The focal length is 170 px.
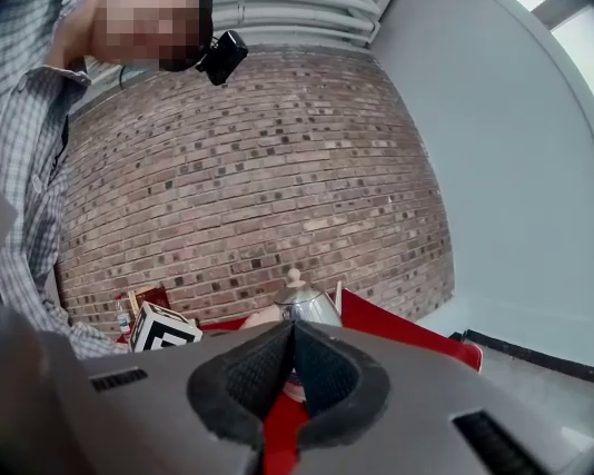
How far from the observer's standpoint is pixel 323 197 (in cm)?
80.8

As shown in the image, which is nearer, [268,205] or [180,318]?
[180,318]

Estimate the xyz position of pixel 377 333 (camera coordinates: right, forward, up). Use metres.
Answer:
(0.223, 0.398, -0.262)

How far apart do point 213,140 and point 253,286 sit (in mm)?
745

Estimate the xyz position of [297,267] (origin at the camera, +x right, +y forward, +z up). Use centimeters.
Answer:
(0.3, 76.4, -13.9)

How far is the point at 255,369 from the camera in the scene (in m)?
0.062

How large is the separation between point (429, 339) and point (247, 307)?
68.4 cm

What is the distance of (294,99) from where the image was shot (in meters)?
0.819

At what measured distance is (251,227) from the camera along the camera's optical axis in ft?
2.422

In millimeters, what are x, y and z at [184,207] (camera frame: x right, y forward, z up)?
(-523, 685, 141)

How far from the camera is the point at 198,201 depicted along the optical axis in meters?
0.699

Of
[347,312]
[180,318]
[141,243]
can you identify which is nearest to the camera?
[180,318]

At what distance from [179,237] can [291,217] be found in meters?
0.531

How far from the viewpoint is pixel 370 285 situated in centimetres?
82.7

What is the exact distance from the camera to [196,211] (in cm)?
69.5

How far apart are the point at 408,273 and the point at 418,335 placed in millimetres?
664

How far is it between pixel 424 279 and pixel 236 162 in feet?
4.179

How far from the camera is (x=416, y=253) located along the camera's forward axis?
89.7cm

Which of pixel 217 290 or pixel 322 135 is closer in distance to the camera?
pixel 217 290

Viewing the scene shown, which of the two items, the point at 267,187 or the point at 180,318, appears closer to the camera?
the point at 180,318

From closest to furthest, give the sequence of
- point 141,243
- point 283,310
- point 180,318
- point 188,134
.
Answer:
point 180,318 → point 283,310 → point 141,243 → point 188,134

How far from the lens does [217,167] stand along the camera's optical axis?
72.4cm

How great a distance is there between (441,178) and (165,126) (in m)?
1.769
